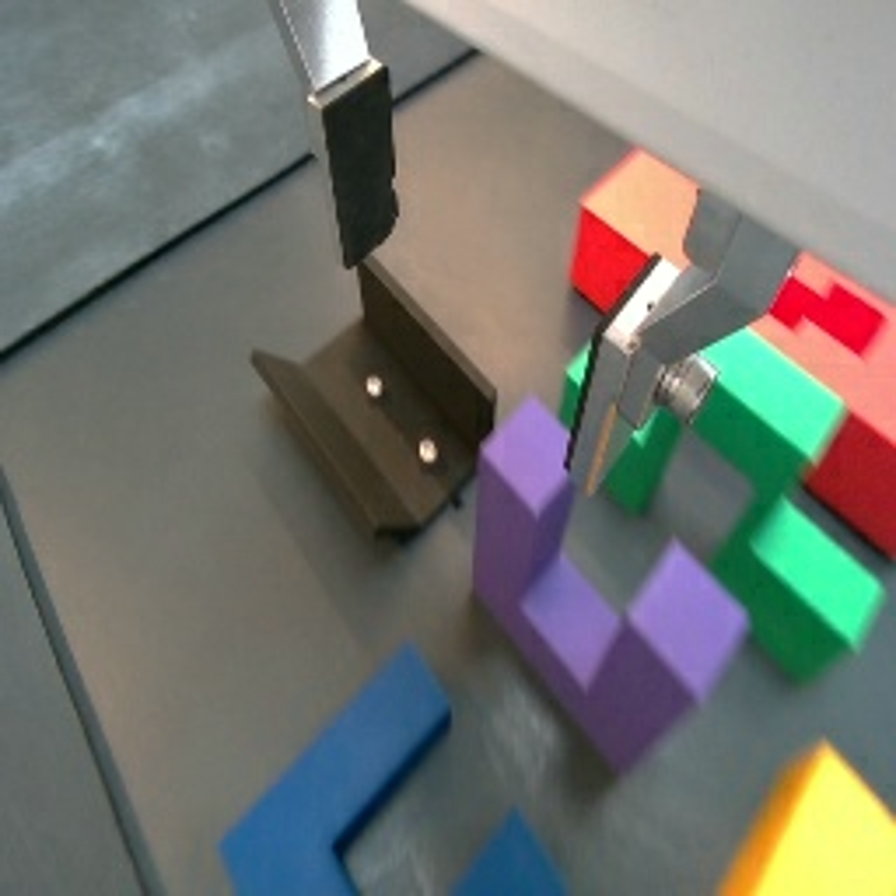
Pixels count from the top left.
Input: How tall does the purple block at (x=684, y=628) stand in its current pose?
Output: It's 3.9 inches tall.
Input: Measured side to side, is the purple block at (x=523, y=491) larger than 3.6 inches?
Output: No.
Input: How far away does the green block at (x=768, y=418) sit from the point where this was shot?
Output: Its depth is about 8.5 inches.
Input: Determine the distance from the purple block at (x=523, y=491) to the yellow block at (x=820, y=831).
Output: Somewhere around 6.0 inches.
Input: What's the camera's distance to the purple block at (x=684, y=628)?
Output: It's roughly 7.1 inches from the lens.
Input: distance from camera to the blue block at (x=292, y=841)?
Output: Depth: 8.6 inches.
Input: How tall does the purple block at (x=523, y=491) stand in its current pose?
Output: It's 3.9 inches tall.
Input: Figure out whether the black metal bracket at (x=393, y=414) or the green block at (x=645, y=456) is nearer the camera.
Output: The green block is nearer the lens.
